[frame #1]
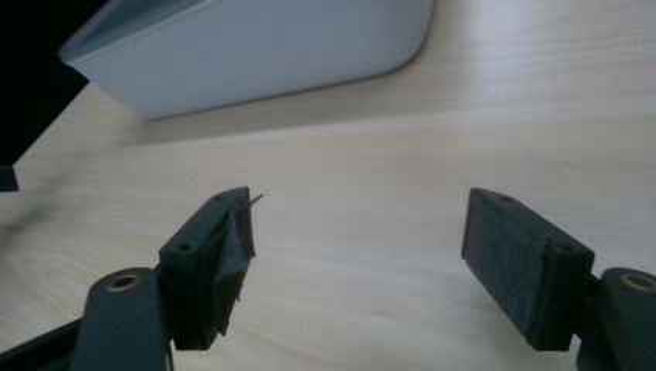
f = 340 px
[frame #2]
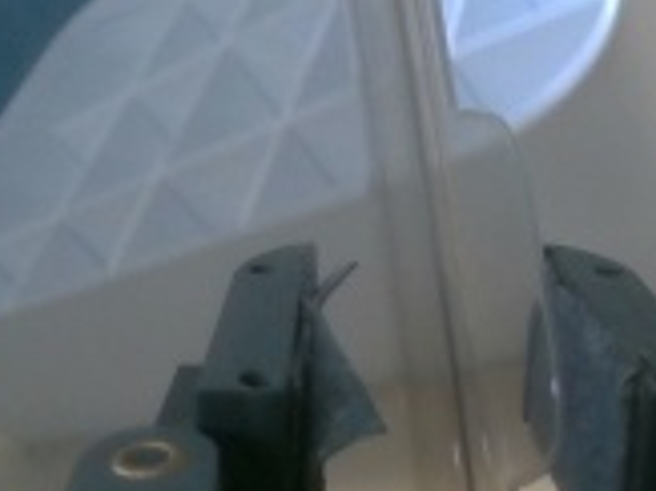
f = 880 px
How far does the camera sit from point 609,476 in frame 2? Approx. 76 mm
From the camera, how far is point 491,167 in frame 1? Approx. 150 mm
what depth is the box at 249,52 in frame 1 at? Approx. 229 mm
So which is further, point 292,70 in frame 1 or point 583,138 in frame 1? Point 292,70 in frame 1
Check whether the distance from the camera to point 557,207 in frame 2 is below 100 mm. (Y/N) N
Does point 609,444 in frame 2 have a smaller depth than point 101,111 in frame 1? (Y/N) Y
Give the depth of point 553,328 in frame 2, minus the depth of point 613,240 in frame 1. -22 mm
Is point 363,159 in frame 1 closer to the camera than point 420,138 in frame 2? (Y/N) N
